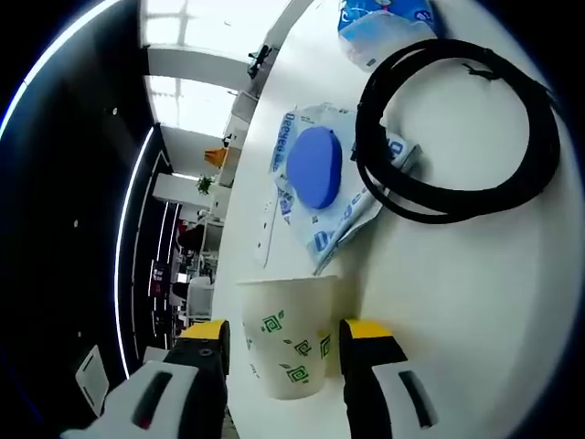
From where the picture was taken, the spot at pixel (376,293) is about 10.7 centimetres away.
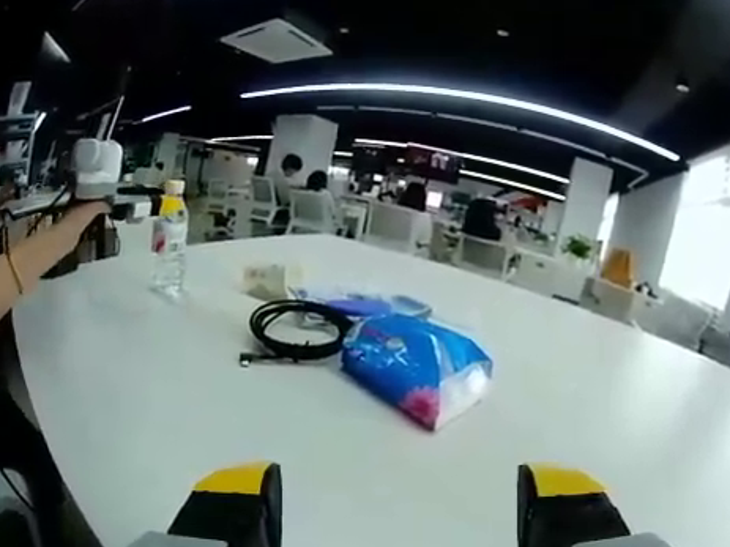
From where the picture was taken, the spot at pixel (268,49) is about 363.3 centimetres away.
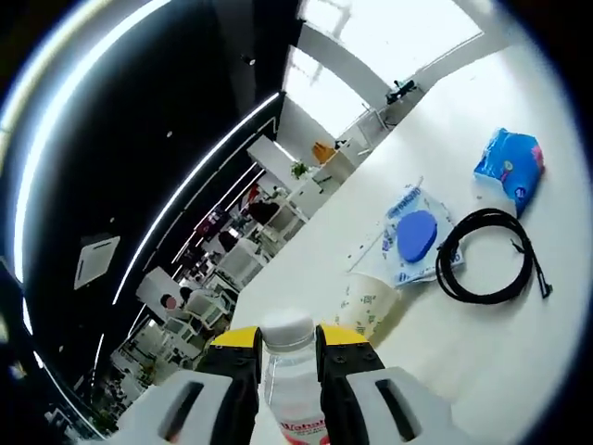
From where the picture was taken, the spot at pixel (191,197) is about 462.4 centimetres away.
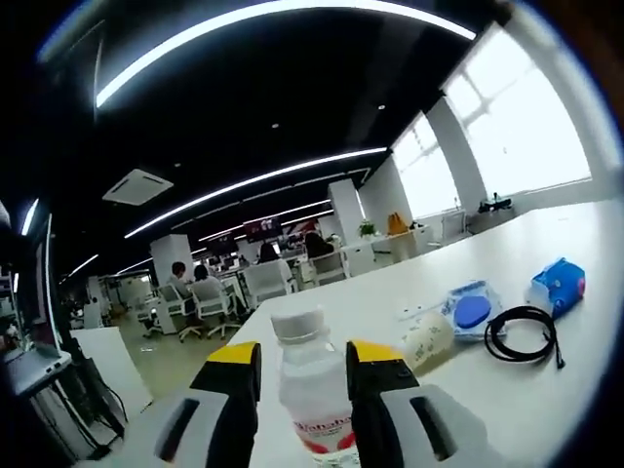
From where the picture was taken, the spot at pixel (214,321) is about 319.1 centimetres away.
